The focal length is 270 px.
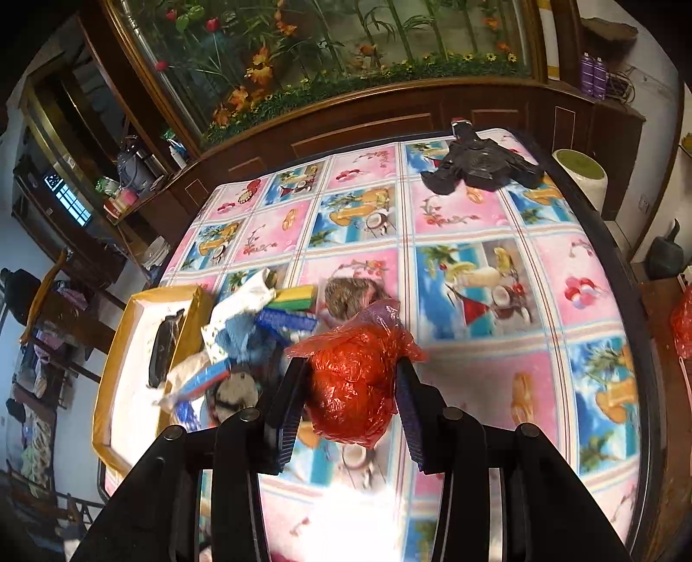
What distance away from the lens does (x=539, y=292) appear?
0.235 metres

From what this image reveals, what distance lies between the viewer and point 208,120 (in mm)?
1072

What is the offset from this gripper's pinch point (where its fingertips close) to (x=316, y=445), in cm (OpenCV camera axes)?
(-3.3, 10.6, 9.7)

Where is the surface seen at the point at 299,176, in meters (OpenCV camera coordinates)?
(-0.109, -0.257, 0.528)

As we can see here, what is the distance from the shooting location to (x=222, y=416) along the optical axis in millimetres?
210

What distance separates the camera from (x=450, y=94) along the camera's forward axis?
2.732ft

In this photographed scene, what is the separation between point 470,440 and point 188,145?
65.86 inches

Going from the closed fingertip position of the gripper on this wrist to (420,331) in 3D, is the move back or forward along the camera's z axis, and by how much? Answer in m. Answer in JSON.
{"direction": "forward", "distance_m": 0.131}

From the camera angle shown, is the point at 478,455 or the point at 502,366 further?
the point at 502,366

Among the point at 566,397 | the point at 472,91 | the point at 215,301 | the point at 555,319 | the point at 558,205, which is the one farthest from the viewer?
the point at 472,91

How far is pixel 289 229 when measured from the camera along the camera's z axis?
42.3 centimetres

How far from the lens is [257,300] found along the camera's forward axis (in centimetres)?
31.3

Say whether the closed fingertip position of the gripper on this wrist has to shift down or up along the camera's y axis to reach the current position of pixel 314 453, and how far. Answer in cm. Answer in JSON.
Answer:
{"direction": "down", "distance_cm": 11.3}

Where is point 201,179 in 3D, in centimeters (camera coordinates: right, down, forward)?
(-86.6, -67.7, 128.3)

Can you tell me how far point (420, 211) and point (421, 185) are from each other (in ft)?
0.216

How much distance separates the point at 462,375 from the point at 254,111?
138.0 cm

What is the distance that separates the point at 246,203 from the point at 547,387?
2.016 feet

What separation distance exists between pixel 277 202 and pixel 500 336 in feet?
1.474

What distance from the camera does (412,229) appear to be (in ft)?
1.115

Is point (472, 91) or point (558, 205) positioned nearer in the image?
point (558, 205)

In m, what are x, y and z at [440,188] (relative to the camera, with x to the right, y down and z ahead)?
(0.132, -0.157, 0.356)

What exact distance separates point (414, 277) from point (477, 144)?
28.1 centimetres

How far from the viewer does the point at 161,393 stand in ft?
0.929

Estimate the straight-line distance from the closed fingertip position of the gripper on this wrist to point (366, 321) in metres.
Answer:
0.027

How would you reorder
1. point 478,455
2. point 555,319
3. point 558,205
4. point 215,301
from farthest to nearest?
point 215,301 → point 558,205 → point 555,319 → point 478,455

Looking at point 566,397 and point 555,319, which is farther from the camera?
point 555,319

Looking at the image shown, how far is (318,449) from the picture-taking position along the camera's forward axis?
223 mm
